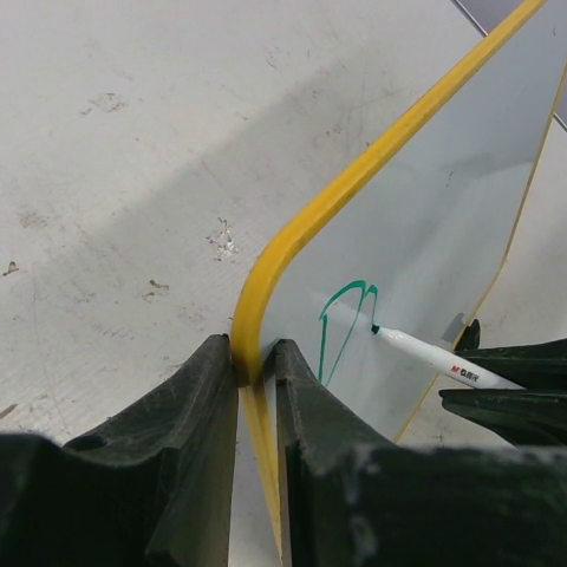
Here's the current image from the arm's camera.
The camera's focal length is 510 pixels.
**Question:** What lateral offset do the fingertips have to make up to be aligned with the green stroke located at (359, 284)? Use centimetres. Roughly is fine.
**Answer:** 4 cm to the right, approximately.

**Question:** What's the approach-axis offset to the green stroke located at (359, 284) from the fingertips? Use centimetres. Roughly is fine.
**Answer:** Roughly 4 cm.

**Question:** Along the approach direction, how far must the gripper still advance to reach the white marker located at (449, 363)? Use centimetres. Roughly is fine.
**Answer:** Roughly 4 cm.

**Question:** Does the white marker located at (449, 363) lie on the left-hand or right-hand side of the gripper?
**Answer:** Should be right.

